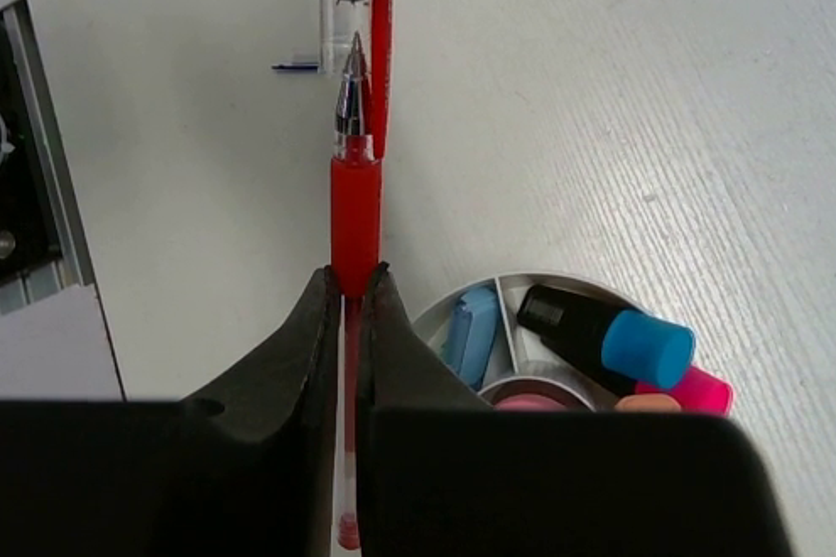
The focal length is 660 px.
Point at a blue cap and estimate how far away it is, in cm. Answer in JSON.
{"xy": [649, 350], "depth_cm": 25.6}
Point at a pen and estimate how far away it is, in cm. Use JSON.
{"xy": [353, 173], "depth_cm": 12.8}
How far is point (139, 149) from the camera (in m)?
0.46
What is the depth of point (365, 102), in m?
0.12
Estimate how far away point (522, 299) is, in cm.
32.9
